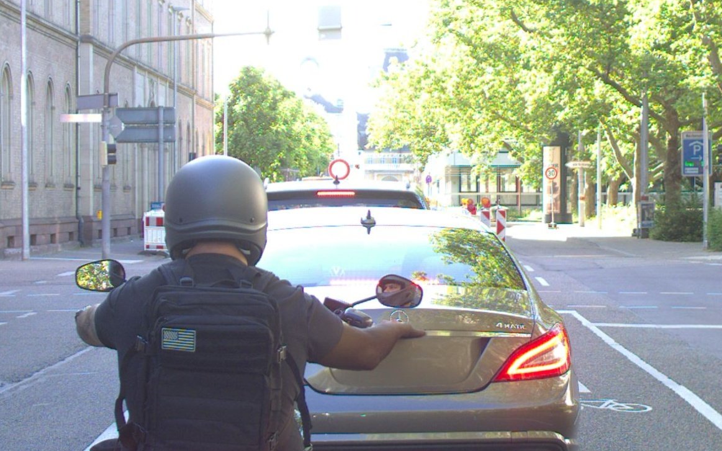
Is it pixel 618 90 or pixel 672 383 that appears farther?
pixel 618 90

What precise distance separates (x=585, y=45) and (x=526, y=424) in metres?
66.5

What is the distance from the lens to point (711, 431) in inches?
539

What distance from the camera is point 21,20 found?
1949 inches

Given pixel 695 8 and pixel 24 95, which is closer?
pixel 24 95

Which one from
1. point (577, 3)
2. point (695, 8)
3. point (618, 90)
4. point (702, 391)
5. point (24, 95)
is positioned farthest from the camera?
point (618, 90)

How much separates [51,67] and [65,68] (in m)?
1.97

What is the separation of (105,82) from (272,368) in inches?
2230

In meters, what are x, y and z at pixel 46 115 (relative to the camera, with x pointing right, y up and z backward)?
(-7.21, 2.52, -48.93)

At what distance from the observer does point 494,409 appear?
9.12 m

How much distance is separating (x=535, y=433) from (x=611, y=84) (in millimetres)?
64150

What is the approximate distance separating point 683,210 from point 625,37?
6285 mm

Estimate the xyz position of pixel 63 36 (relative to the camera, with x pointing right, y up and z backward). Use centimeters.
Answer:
(-772, 489, -5537)

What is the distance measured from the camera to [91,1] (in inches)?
2368

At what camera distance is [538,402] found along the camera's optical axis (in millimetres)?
9207

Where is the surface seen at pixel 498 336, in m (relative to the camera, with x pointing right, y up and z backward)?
(0.60, -0.48, -9.24)

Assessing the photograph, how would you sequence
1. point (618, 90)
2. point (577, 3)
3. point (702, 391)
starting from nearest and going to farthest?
1. point (702, 391)
2. point (577, 3)
3. point (618, 90)

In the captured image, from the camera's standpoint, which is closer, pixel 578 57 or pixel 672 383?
pixel 672 383

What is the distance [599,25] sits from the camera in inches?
2759

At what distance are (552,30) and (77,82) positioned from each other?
947 inches

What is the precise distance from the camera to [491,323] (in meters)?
9.18

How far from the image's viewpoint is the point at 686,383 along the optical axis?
55.6 ft

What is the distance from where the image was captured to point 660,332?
23.6 meters
